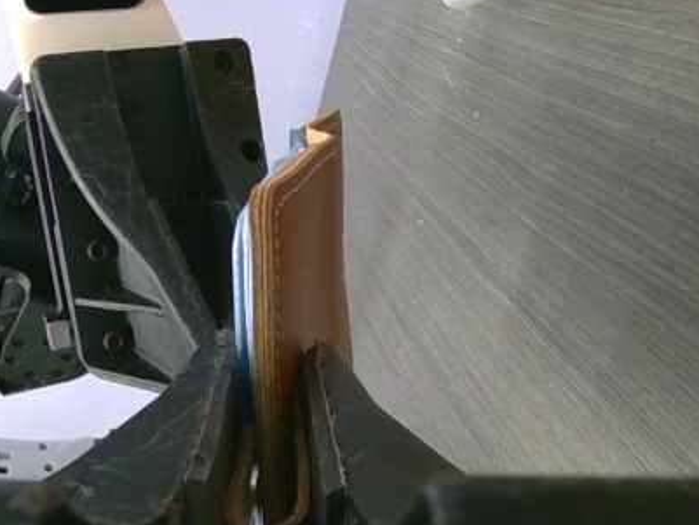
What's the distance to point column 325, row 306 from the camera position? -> 14.2cm
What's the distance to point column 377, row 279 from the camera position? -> 48.1cm
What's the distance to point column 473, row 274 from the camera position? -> 36.8cm
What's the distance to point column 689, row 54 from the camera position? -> 25.6cm
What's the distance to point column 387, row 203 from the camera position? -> 48.1cm
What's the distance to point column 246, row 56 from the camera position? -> 24.5cm
